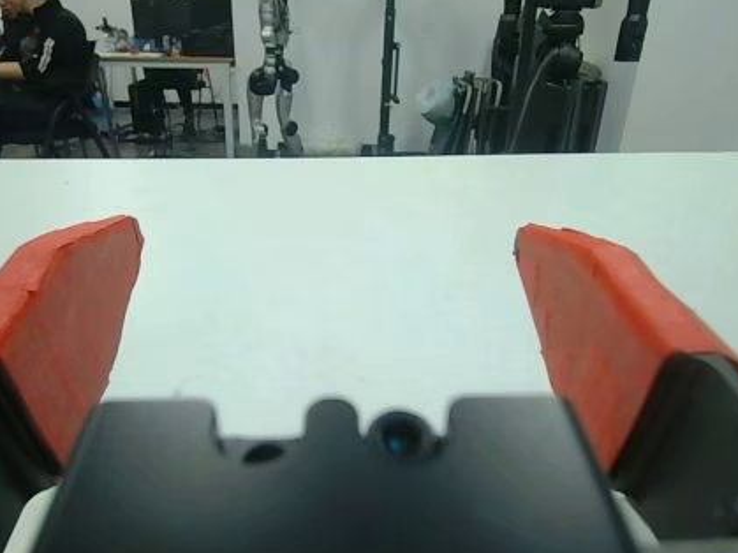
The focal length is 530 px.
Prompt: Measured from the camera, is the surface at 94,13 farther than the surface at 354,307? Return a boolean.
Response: true

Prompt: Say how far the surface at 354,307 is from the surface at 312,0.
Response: 8.1 ft

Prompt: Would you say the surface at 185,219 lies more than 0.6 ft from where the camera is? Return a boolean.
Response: true

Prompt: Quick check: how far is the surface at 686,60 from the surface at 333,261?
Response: 6.3 ft

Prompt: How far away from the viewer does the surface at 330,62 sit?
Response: 8.2 ft

